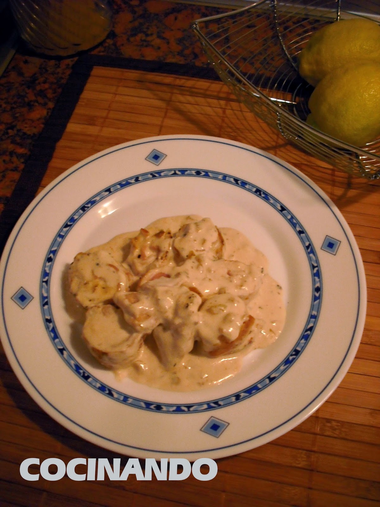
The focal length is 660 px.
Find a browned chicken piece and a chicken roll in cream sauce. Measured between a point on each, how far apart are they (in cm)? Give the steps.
Browned chicken piece: pixel (111, 336), depth ≈ 46.2 cm
Chicken roll in cream sauce: pixel (176, 303), depth ≈ 46.3 cm
Offset in the image plane ≈ 5.2 cm
Depth offset = 46.3 − 46.2 = 0.1 cm
Total distance = √(offset in the image plane² + depth offset²) = √(5.2² + 0.1²) = 5.2 cm
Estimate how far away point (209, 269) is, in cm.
48.9
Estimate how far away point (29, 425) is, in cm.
47.3
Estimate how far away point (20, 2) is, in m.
0.611
